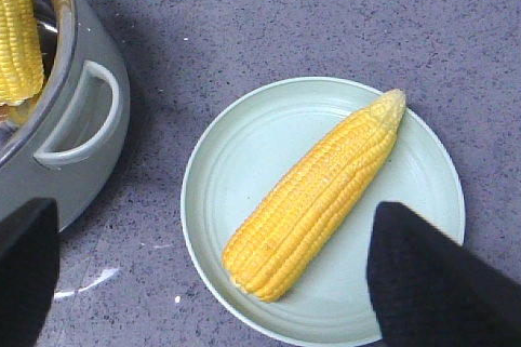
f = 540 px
Prompt: Before grasping the light green plate, does the gripper need to go left? Yes or no?
Response: No

Prompt: What forward distance along the gripper's pointing direction separates the fingertips from the light green plate?
Response: Roughly 28.8 cm

